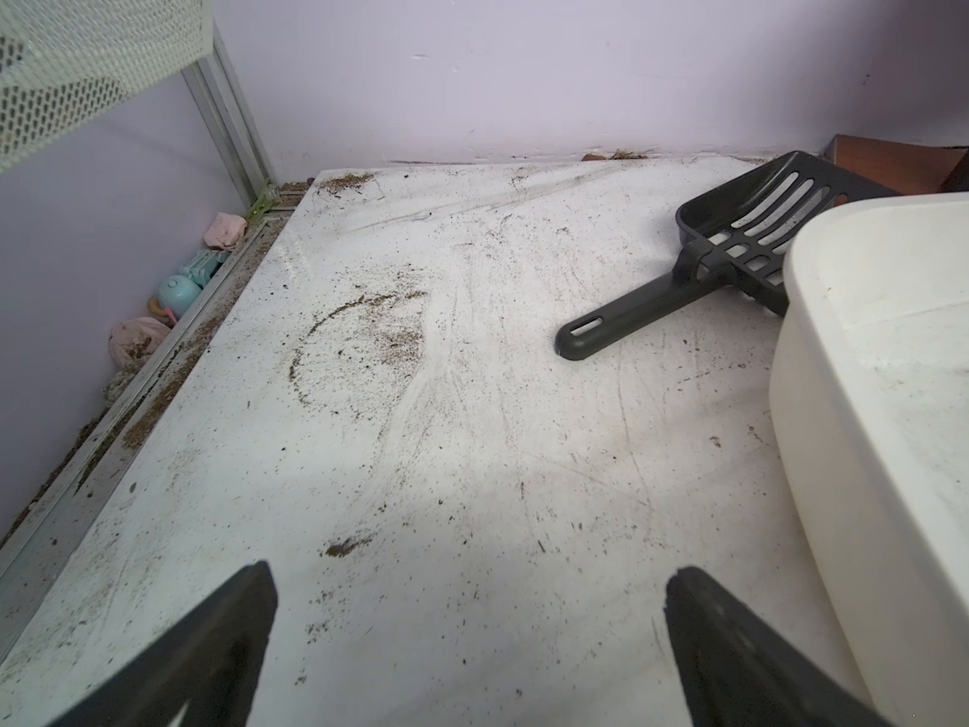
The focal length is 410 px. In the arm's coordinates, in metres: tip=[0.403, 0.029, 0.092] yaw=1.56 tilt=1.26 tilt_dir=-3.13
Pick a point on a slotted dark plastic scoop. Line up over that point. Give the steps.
Slotted dark plastic scoop: at (740, 232)
Going straight down, the gripper lands at: (491, 664)
Error right in the picture ≈ 0.192 m
Error up in the picture ≈ 0.241 m
Picture right, in the arm's axes = (cos(yaw), sin(yaw)) = (cos(1.56), sin(1.56)) = (0.011, 1.000)
Picture up, in the arm's axes = (-sin(yaw), cos(yaw)) = (-1.000, 0.011)
Move = error right × picture right + error up × picture up = 0.192 × (0.011, 1.000) + 0.241 × (-1.000, 0.011) = (-0.239, 0.195) m
New position = tip + move = (0.403, 0.029) + (-0.239, 0.195) = (0.164, 0.224) m
Length of the move = √((-0.239)² + 0.195²) = 0.308 m
Lined up before the move (within 0.02 m)? 0.308 ≥ 0.02, so no
